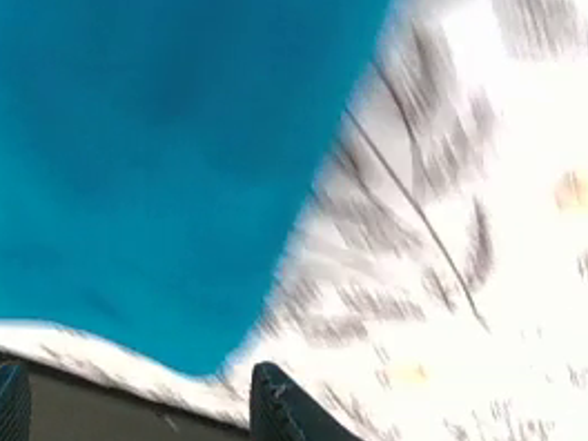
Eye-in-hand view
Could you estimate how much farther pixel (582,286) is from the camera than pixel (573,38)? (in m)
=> Approx. 0.041 m
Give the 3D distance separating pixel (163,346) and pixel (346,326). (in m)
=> Approx. 0.041 m
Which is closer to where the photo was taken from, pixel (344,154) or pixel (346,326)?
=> Pixel (344,154)
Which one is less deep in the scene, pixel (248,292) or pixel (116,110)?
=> Pixel (116,110)
